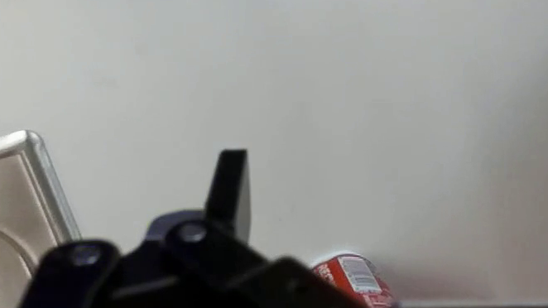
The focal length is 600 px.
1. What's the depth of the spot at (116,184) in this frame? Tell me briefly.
The spot at (116,184) appears at a camera distance of 14.8 in.
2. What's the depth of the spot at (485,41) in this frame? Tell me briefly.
The spot at (485,41) appears at a camera distance of 15.0 in.
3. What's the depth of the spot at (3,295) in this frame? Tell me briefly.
The spot at (3,295) appears at a camera distance of 15.3 in.
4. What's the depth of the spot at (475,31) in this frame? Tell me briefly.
The spot at (475,31) appears at a camera distance of 14.9 in.
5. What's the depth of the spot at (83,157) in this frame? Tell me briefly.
The spot at (83,157) appears at a camera distance of 14.5 in.
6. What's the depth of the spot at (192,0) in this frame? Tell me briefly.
The spot at (192,0) appears at a camera distance of 13.6 in.
